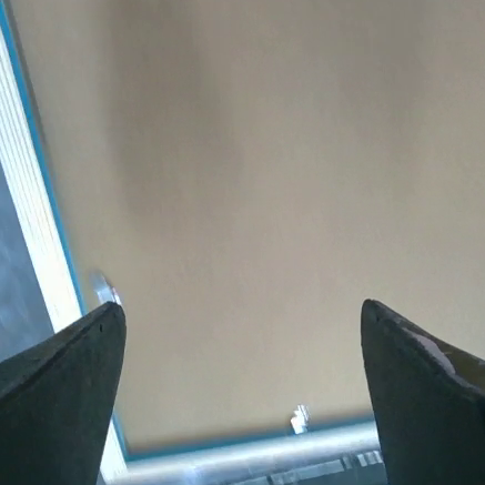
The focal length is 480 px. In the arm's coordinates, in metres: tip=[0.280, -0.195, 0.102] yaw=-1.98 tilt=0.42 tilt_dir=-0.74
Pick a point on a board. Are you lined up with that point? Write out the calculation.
Board: pixel (324, 184)
Spot straight below the gripper: (214, 200)
Gap right in the image ≈ 0.054 m
Gap up in the image ≈ 0.005 m
Image right, in the arm's axes = (cos(yaw), sin(yaw)) = (cos(-1.98), sin(-1.98)) = (-0.398, -0.917)
Image up, in the arm's axes = (-sin(yaw), cos(yaw)) = (0.917, -0.398)
Move = gap right × image right + gap up × image up = 0.054 × (-0.398, -0.917) + 0.005 × (0.917, -0.398) = (-0.017, -0.052) m
Target = tip + move = (0.280, -0.195) + (-0.017, -0.052) = (0.263, -0.247) m
Length of the move = √((-0.017)² + (-0.052)²) = 0.055 m
Lined up (within 0.02 m)? 0.055 ≥ 0.02, so no
